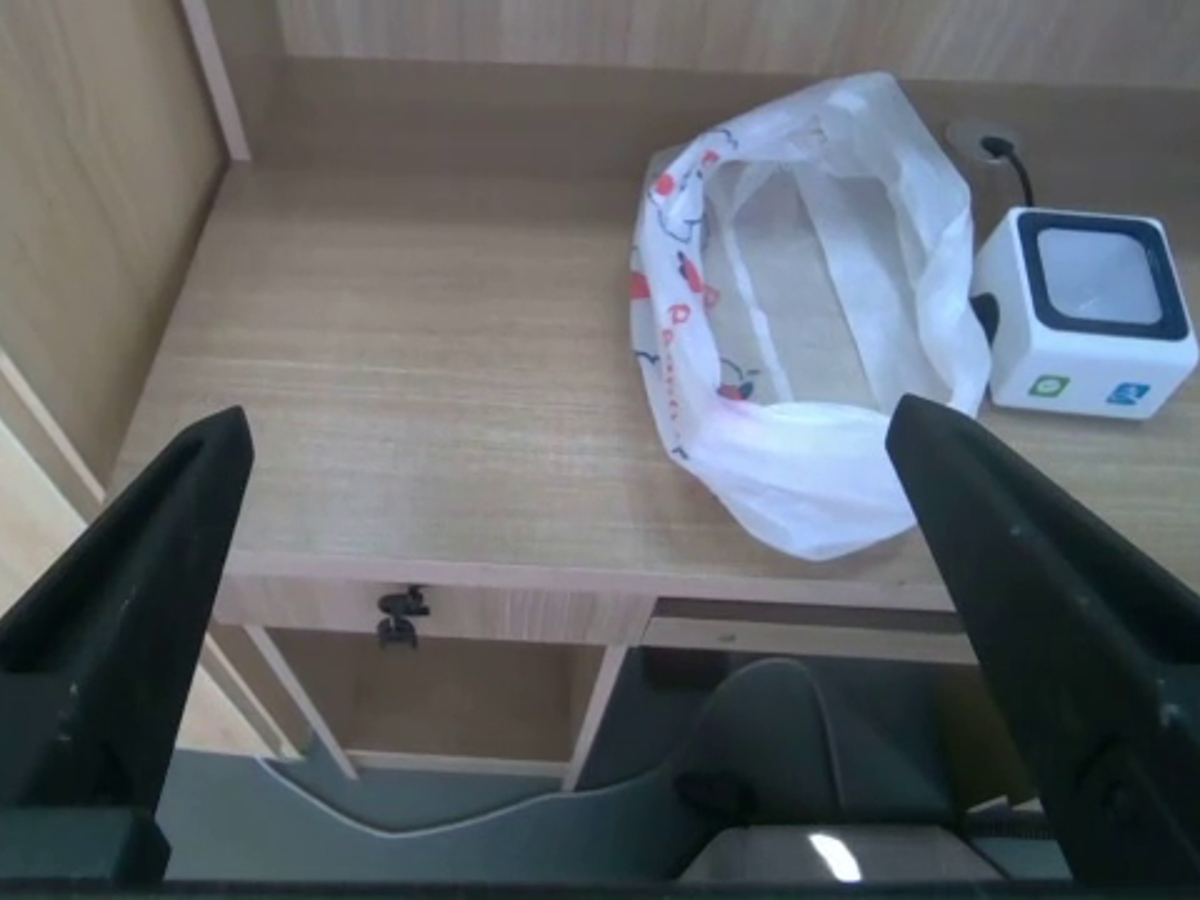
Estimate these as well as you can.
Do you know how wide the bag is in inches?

7.9

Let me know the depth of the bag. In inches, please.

21.4

